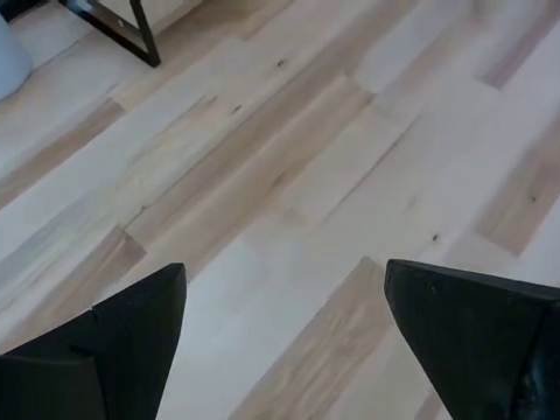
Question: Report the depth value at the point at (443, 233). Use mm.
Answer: 332

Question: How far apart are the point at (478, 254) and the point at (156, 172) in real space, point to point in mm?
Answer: 284

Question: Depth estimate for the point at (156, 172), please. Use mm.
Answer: 331

